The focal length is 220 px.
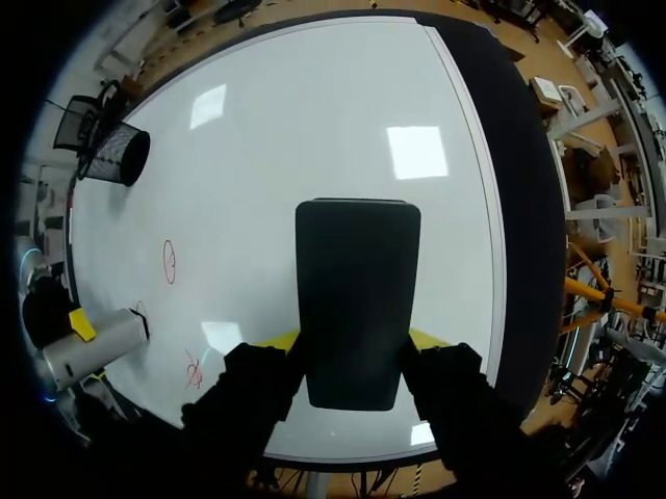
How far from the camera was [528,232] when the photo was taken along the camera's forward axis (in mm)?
172

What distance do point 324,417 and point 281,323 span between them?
0.410 feet

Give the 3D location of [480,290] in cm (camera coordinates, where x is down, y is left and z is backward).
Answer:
(3.8, -12.3, -17.6)

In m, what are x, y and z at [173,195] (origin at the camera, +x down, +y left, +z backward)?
(-0.059, 0.193, -0.180)

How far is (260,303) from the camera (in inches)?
7.21

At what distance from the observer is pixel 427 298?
178mm

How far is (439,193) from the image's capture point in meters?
0.17

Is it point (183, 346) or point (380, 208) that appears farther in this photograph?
point (183, 346)

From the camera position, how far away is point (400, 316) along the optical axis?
9.3 cm

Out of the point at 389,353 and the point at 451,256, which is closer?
the point at 389,353

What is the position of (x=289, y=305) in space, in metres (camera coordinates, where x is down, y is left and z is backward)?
(0.048, 0.051, -0.182)

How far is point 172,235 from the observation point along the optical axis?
0.18 meters

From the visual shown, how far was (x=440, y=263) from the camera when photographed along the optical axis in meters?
0.18

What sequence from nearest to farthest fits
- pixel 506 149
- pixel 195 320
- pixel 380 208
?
pixel 380 208 < pixel 506 149 < pixel 195 320

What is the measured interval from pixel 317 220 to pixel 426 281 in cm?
12.5

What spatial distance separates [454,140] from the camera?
168mm

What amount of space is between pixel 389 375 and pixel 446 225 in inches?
5.14

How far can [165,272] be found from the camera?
0.19 meters

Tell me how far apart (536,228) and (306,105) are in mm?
267

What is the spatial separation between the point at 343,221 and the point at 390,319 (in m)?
0.05

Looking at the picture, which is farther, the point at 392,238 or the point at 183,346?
the point at 183,346

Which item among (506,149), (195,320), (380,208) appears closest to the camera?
(380,208)
